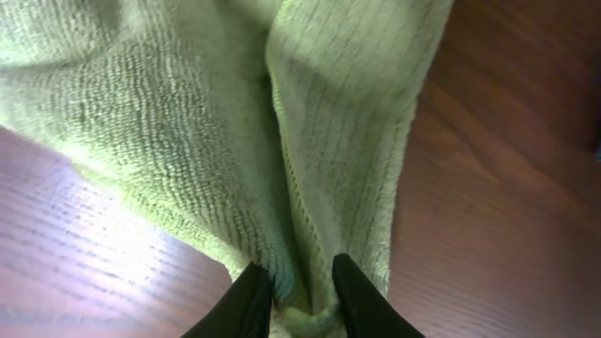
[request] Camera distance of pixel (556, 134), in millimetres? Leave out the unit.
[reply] 197
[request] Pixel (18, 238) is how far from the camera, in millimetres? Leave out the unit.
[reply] 166
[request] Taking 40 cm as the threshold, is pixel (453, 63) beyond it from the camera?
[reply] nope
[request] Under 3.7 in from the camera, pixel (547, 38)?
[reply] nope
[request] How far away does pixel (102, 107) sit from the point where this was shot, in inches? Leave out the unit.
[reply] 4.1
